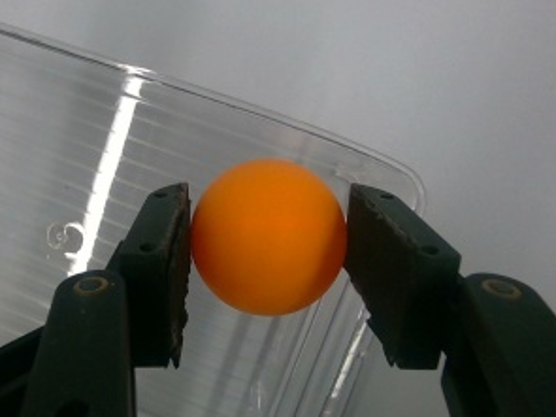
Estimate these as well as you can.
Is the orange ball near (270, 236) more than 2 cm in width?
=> yep
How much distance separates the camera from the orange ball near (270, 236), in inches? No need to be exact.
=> 3
